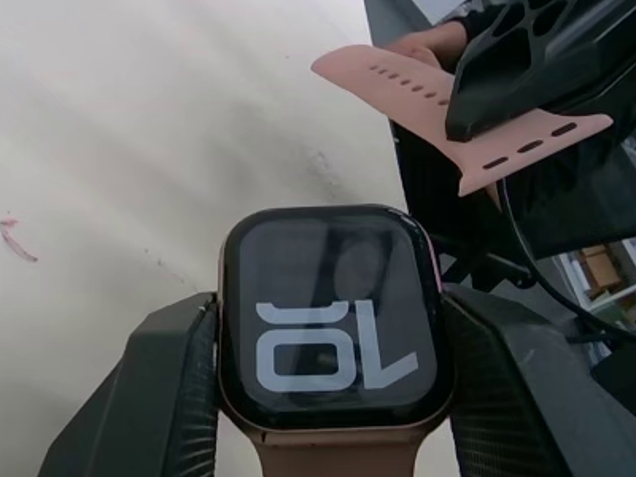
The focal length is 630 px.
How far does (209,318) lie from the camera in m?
0.094

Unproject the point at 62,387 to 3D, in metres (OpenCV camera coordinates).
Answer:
(-0.049, 0.029, 0.117)

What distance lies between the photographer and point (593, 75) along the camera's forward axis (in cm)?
12.7

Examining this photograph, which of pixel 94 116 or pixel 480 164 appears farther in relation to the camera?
pixel 94 116

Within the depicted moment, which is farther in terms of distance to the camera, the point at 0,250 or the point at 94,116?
the point at 94,116

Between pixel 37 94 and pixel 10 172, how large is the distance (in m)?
0.030

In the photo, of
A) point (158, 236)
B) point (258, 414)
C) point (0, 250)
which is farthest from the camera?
point (158, 236)

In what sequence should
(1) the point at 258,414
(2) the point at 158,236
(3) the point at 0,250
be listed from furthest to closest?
(2) the point at 158,236 > (3) the point at 0,250 > (1) the point at 258,414

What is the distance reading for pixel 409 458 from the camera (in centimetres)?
9.0

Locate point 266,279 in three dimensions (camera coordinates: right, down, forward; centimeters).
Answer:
(-0.8, 0.6, 9.7)

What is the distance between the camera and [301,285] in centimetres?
9.7

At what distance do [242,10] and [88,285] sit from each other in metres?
0.193

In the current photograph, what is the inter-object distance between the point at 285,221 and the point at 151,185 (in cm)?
7.8

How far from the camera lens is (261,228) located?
103mm

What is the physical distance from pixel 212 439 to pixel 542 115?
86mm

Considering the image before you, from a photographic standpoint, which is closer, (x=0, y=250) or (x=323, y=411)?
(x=323, y=411)

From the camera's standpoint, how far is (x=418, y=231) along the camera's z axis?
0.344 ft

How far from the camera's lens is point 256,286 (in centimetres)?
9.6

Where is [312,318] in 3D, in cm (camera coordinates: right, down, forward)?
(-0.1, 1.2, 9.3)

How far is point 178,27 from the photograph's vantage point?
23.3cm

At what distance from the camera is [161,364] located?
7.6 centimetres

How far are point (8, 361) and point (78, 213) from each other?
0.143ft

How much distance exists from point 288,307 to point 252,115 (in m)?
0.156
